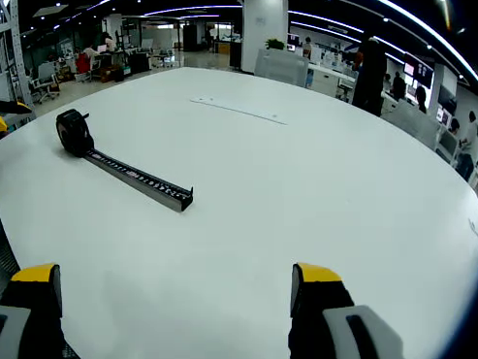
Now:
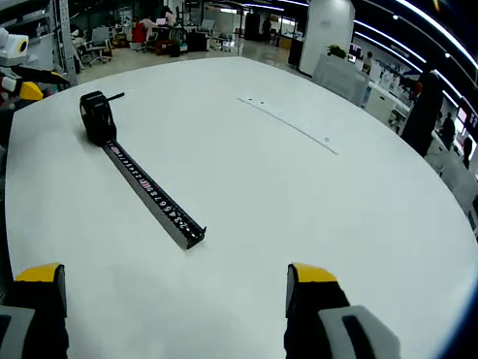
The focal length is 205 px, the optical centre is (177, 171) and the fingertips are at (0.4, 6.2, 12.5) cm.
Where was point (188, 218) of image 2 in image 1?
[176, 187]
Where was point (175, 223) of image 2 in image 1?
[166, 193]
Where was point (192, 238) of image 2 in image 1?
[183, 200]
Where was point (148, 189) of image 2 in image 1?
[136, 176]
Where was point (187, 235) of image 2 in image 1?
[179, 198]
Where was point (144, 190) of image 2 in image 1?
[132, 178]
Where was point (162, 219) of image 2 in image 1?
[153, 195]
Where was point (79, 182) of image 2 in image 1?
[71, 187]
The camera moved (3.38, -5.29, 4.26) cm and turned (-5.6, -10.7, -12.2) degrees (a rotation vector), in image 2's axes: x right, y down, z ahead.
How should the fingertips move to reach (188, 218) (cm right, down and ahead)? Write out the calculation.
In image 1: (176, 187)
Lens distortion: small
Without the rotation = (176, 187) rotated by (5.6, 10.7, 12.2) degrees = (213, 171)
Shift in y = 171 - 218 = -47 px
Pixels from centre = 171 - 171 = 0 px
Depth = (focal length * move down - pixels from centre * move ahead) / shift = (205 * (-5.29) - 0 * 4.26) / (-47) = (-1084.45 - 0) / (-47) = -1084.45 / (-47) = 23.1 cm
Right of the camera = (x - centre x) * depth / focal length = (188 - 177) * 23.1 / 205 = 1.2 cm
Down from the camera = (y - centre y) * depth / focal length = (218 - 171) * 23.1 / 205 = 5.3 cm
Offset = (right, down, depth) - fingertips = (1.2, 5.3, 23.1) - (0.4, 6.2, 12.5) = (0.8, -0.9, 10.6) cm
Between the fingers? no
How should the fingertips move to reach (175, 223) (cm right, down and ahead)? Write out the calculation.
In image 1: (166, 193)
Lens distortion: small
Without the rotation = (166, 193) rotated by (5.6, 10.7, 12.2) degrees = (202, 174)
Shift in y = 174 - 223 = -49 px
Pixels from centre = 174 - 171 = 3 px
Depth = (focal length * move down - pixels from centre * move ahead) / shift = (205 * (-5.29) - 3 * 4.26) / (-49) = (-1084.45 - 12.78) / (-49) = -1097.23 / (-49) = 22.4 cm
Right of the camera ≈ -0.2 cm
Down from the camera ≈ 5.9 cm
Offset = (right, down, depth) - fingertips = (-0.2, 5.9, 22.4) - (0.4, 6.2, 12.5) = (-0.6, -0.3, 9.9) cm
Between the fingers? no
